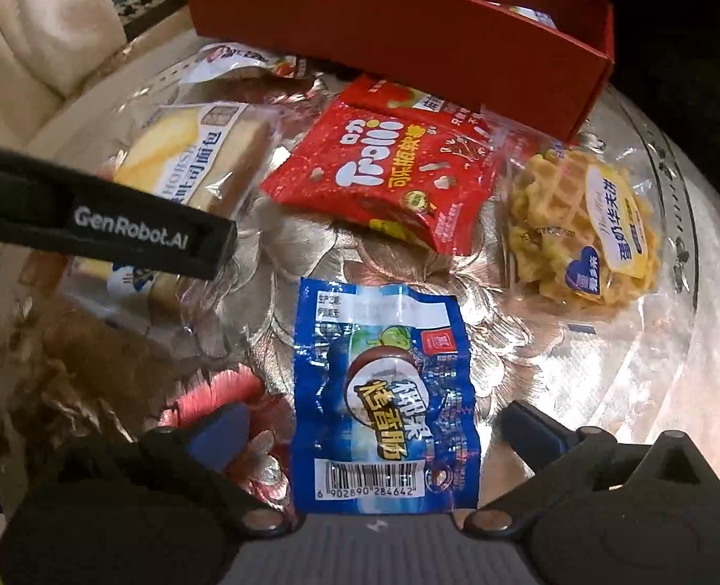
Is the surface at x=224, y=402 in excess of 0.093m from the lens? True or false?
True.

